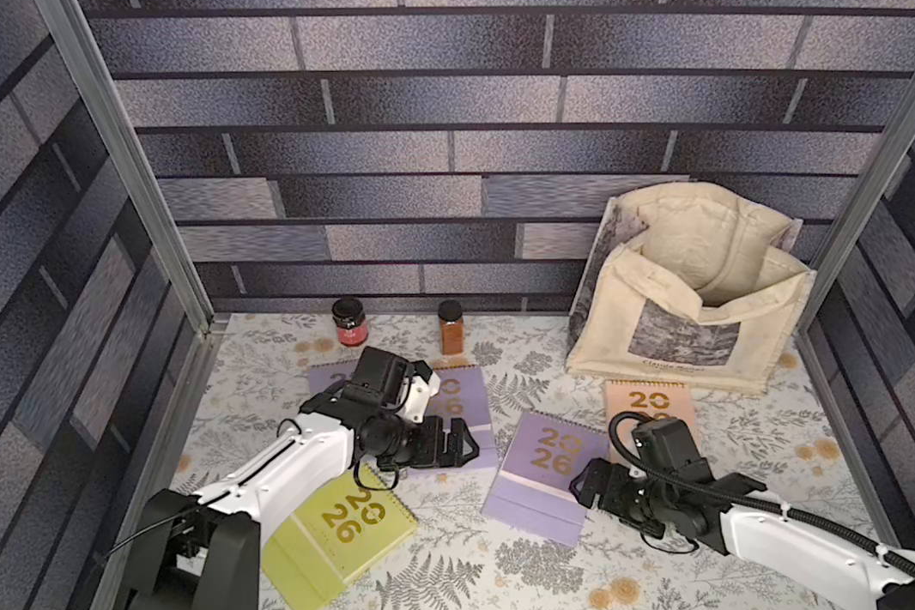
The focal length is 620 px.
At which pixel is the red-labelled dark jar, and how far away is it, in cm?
(350, 322), 113.0 cm
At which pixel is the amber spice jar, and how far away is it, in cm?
(450, 311), 110.7 cm
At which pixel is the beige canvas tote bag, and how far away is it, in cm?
(704, 284), 112.2 cm
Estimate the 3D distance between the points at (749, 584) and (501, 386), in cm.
50.1
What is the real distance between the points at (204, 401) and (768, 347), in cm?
98.0
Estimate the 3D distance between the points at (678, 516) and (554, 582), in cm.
29.0
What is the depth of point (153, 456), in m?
1.09
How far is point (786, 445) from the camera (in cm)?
104.9
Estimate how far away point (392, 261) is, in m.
1.18
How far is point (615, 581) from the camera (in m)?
0.90
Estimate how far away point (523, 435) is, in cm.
104.4
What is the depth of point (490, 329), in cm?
121.9
